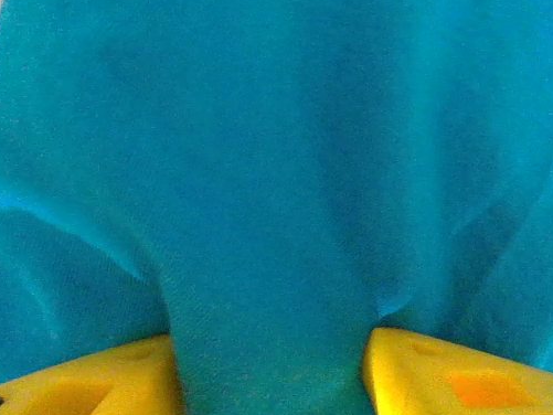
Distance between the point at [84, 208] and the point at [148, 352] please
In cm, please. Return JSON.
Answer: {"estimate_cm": 2.9}
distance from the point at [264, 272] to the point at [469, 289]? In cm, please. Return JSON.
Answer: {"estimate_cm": 4.3}
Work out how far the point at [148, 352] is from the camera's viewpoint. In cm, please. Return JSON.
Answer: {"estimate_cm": 8.0}
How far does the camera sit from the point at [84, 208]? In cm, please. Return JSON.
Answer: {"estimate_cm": 7.8}
